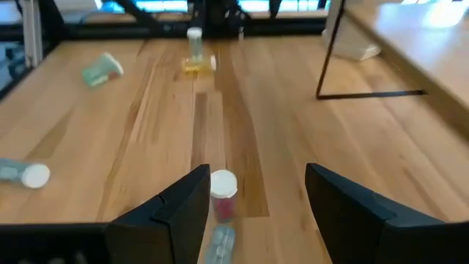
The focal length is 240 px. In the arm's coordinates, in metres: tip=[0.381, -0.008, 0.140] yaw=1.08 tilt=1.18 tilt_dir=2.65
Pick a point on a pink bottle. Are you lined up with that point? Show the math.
Pink bottle: at (222, 192)
Where the gripper would land, going straight down: below the image
Offset right in the image ≈ -0.023 m
Offset up in the image ≈ 0.048 m
Image right, in the arm's axes = (cos(yaw), sin(yaw)) = (cos(1.08), sin(1.08)) = (0.471, 0.882)
Image up, in the arm's axes = (-sin(yaw), cos(yaw)) = (-0.882, 0.471)
Move = offset right × image right + offset up × image up = -0.023 × (0.471, 0.882) + 0.048 × (-0.882, 0.471) = (-0.053, 0.002) m
New position = tip + move = (0.381, -0.008) + (-0.053, 0.002) = (0.328, -0.006) m
Distance to move = √((-0.053)² + 0.002²) = 0.053 m
Lined up (within 0.02 m)? 0.053 ≥ 0.02, so no
